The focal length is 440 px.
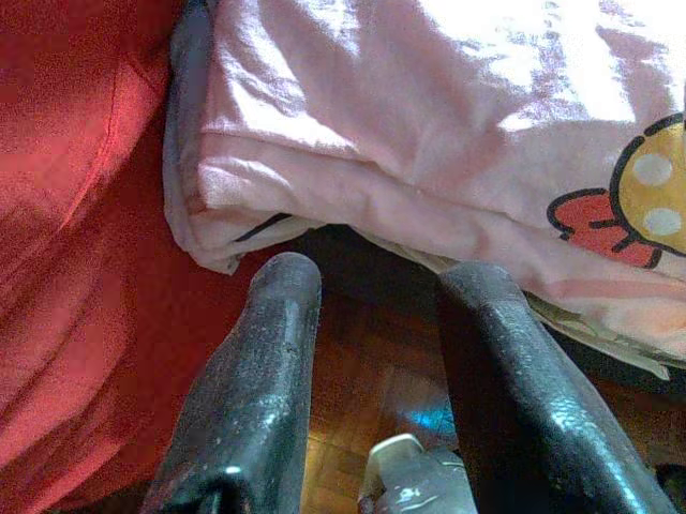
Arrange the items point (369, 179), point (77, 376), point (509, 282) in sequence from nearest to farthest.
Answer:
point (509, 282) → point (369, 179) → point (77, 376)

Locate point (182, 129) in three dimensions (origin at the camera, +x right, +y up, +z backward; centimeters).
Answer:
(-12.4, 9.7, -33.5)

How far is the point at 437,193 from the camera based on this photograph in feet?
0.795

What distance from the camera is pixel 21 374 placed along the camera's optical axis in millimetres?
247

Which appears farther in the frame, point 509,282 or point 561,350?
point 509,282

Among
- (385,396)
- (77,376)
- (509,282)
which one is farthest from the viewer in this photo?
(385,396)

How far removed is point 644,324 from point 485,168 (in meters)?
0.128

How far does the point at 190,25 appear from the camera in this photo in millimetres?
306

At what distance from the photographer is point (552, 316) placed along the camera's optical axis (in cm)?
30.1

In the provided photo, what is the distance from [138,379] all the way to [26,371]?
0.126 m

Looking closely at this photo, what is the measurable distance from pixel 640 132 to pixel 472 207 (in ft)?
0.272

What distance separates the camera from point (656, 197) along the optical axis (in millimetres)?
205

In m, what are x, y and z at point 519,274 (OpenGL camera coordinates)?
(0.103, -0.011, -0.261)

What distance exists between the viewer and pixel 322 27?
0.223 meters

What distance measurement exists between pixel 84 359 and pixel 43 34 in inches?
8.68

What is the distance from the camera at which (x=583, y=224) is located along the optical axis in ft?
0.738

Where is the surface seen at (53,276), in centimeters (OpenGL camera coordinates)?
(-17.6, -1.3, -26.4)

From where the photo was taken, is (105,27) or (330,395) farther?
(330,395)

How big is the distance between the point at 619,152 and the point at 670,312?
9.7 cm

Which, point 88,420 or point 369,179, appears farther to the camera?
point 88,420

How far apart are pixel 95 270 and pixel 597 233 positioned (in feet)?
1.030

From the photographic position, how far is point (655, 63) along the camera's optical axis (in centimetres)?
19.3

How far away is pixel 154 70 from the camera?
0.934 ft
